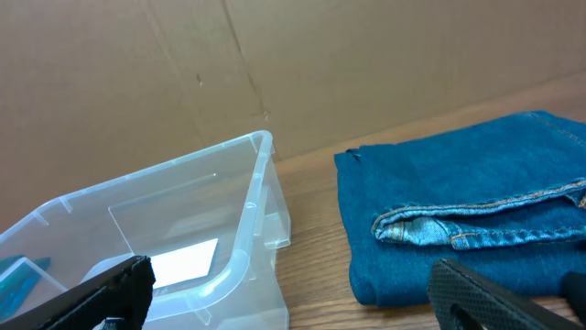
i need the depth for the jeans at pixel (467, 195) -> approx. 29.2 cm
What is the lateral distance, with direction, from the gripper tips to the jeans? -> right: 17.4 cm
Suppose you drive the end effector forward by 70 cm. Would you still come up short of the container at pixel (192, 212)? -> no
